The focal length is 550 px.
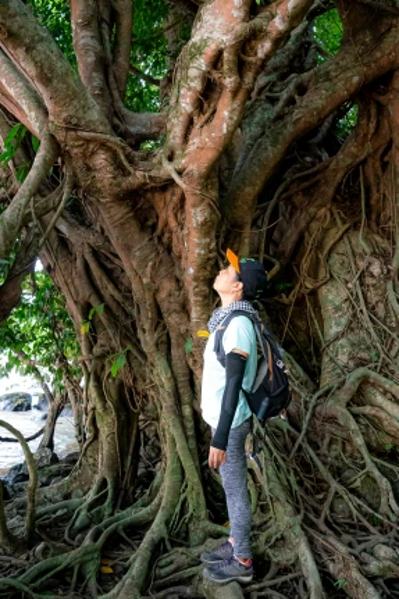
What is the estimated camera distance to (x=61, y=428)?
9485mm

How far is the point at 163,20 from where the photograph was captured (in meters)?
5.58

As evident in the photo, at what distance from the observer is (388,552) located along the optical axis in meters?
2.67

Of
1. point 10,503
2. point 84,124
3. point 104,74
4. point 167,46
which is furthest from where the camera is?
point 167,46

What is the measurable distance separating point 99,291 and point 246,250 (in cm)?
111

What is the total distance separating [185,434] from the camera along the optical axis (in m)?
3.50

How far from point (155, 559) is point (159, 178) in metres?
2.13

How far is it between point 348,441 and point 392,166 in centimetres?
200

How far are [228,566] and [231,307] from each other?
4.15ft

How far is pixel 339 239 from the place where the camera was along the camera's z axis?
4.11 m

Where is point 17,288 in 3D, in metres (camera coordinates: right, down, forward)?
(-0.96, -0.06, 2.99)

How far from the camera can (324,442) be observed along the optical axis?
3.39 metres

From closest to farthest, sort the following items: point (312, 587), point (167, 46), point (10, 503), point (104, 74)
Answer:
point (312, 587) → point (104, 74) → point (10, 503) → point (167, 46)

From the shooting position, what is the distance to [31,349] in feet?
18.5

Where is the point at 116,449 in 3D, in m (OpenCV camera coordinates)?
(-0.58, 1.05, 3.96)

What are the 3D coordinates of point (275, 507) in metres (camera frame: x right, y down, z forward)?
(0.42, 1.12, 3.01)

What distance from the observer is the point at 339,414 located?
335cm

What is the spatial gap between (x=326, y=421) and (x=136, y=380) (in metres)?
1.37

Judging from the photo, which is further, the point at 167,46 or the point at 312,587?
the point at 167,46

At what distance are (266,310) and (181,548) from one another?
1750 mm

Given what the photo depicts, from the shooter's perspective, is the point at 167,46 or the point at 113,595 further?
the point at 167,46

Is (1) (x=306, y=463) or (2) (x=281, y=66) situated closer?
(1) (x=306, y=463)

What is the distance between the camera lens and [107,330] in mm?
3984
